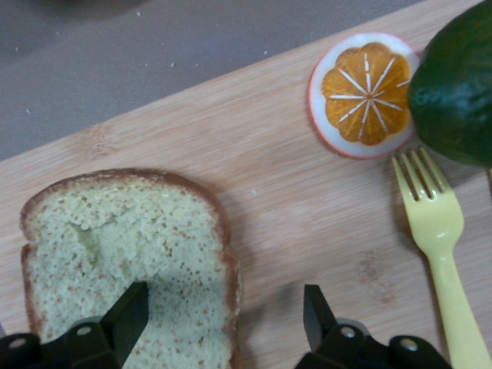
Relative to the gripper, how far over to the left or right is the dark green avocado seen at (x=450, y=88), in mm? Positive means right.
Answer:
81
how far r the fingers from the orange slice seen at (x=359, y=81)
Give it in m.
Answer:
0.129
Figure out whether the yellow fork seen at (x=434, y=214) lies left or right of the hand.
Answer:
right
